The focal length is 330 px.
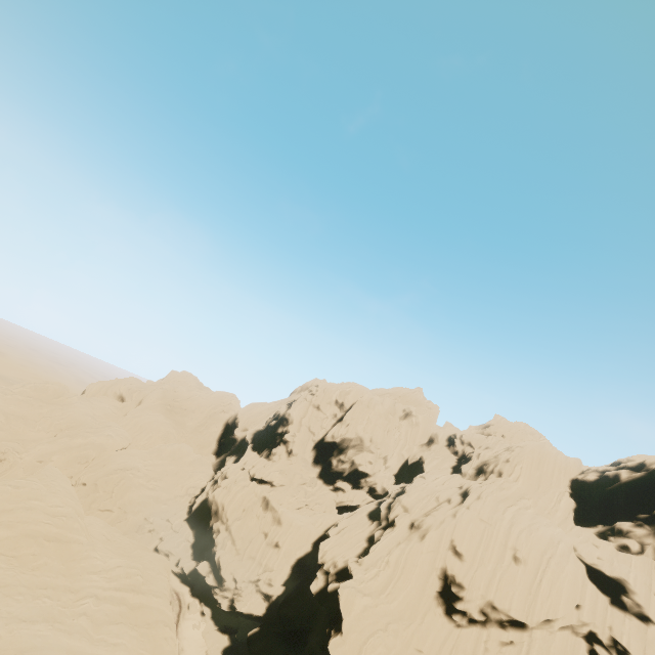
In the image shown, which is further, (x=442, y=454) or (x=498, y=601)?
(x=442, y=454)

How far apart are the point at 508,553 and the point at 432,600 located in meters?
9.45

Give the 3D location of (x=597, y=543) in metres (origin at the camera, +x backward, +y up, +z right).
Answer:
(-36.94, -24.41, 30.42)

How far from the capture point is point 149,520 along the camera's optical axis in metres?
55.4

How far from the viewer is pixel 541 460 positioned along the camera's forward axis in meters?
47.4

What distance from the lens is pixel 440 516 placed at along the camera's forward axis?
1572 inches

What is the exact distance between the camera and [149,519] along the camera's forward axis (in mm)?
55375

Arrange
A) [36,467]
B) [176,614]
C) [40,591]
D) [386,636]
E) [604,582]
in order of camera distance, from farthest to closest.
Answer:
[36,467]
[176,614]
[604,582]
[386,636]
[40,591]

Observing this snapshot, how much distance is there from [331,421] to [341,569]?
23.9m

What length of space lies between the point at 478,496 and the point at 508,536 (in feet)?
18.3

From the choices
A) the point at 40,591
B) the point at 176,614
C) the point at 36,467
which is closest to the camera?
the point at 40,591

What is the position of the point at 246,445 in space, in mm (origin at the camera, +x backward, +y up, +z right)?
(-68750, -24814, -17080)

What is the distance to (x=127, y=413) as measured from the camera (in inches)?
2923

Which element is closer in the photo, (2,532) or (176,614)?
(2,532)

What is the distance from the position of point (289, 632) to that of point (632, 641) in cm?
3603

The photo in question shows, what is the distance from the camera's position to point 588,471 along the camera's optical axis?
156 ft

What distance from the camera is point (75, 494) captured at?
3959 cm

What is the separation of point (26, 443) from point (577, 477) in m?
89.2

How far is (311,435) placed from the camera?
58.7 metres

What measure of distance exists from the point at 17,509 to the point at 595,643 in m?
57.0

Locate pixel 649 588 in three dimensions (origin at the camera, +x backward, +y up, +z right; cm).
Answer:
(-3300, -2635, 3243)

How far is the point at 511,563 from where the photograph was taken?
34.0 m

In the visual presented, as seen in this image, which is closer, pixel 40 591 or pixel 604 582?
pixel 40 591
